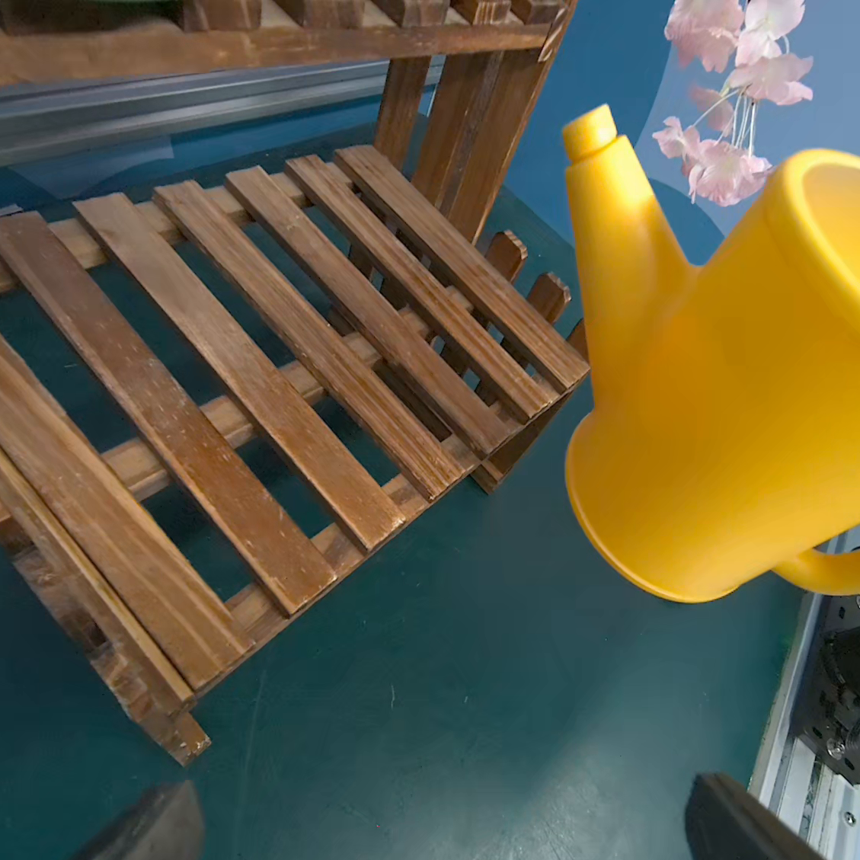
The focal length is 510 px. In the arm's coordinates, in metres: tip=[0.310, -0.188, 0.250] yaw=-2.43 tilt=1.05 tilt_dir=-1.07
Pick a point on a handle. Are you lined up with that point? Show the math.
Handle: at (831, 573)
Spot straight below the gripper: (299, 801)
Offset right in the image ≈ 0.175 m
Offset up in the image ≈ 0.070 m
Image right, in the arm's axes = (cos(yaw), sin(yaw)) = (cos(-2.43), sin(-2.43)) = (-0.757, -0.653)
Image up, in the arm's axes = (-sin(yaw), cos(yaw)) = (0.653, -0.757)
Move = offset right × image right + offset up × image up = 0.175 × (-0.757, -0.653) + 0.070 × (0.653, -0.757) = (-0.087, -0.167) m
Goal = tip + move = (0.310, -0.188) + (-0.087, -0.167) = (0.223, -0.355) m
Length of the move = √((-0.087)² + (-0.167)²) = 0.188 m
Lined up (within 0.02 m)? 0.188 ≥ 0.02, so no
